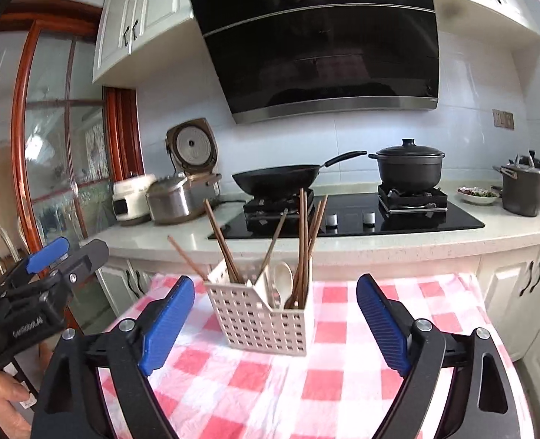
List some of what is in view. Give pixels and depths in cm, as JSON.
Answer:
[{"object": "red-and-white checked tablecloth", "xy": [311, 380], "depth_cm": 27.0}, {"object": "cream slotted utensil basket", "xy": [263, 321], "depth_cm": 31.0}, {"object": "lidded pot", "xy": [410, 167], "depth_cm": 55.9}, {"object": "black hob", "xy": [348, 217], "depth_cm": 64.5}, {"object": "pale spoon", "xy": [284, 277], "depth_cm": 33.1}]

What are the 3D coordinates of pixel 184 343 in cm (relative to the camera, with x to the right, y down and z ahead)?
(-16.7, 23.8, 37.2)

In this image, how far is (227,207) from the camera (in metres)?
1.00

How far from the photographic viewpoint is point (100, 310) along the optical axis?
1223 millimetres

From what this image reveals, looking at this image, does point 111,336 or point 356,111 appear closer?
point 111,336

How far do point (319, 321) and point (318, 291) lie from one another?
100mm

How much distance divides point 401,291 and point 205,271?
509 mm

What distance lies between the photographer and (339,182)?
3.291 feet

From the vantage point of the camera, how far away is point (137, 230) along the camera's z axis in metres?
0.89

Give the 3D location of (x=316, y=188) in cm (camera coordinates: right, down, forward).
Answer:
(21.4, -14.0, 103.0)

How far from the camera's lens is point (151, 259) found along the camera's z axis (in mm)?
652

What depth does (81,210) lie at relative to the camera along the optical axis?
950mm

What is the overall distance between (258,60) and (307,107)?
0.905ft

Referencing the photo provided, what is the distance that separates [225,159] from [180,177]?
333 mm

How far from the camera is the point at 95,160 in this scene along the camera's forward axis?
3.548 ft

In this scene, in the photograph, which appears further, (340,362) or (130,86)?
(130,86)

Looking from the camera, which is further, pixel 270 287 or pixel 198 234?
pixel 198 234

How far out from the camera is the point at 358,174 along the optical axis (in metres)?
0.97
